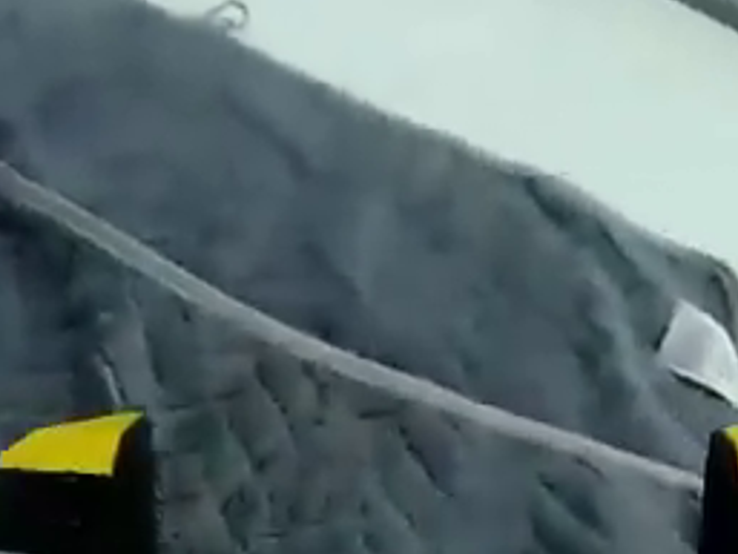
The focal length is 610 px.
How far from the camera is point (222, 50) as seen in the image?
1.087ft

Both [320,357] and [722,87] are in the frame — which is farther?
[722,87]

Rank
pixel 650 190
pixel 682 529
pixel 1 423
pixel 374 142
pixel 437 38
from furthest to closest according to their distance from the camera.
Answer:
pixel 437 38, pixel 650 190, pixel 374 142, pixel 682 529, pixel 1 423

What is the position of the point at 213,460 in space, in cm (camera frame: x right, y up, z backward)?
(-4.4, -5.4, -16.6)

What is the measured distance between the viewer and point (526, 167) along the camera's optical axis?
1.055ft

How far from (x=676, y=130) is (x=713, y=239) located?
140 mm

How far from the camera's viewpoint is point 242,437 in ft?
0.569

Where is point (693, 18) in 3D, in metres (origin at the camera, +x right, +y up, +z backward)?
(0.500, 0.378, -0.773)

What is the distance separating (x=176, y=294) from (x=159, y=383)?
0.037 meters

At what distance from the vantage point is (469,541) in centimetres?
16.4

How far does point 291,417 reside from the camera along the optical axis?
183 millimetres

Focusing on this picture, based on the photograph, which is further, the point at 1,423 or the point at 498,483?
the point at 498,483

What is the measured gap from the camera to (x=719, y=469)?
92mm

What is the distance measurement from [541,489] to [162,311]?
0.135 meters

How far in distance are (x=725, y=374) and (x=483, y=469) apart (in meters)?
0.131

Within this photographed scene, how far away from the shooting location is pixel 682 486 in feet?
0.616

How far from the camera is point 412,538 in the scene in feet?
0.532

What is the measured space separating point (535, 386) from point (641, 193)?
18.5 cm

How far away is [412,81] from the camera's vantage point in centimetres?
36.8

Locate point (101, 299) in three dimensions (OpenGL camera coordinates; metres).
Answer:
(-0.090, -0.011, -0.193)

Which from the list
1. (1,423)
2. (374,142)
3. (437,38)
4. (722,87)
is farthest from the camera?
(722,87)

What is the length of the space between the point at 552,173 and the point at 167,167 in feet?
0.673

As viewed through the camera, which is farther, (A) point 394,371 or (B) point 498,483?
(A) point 394,371
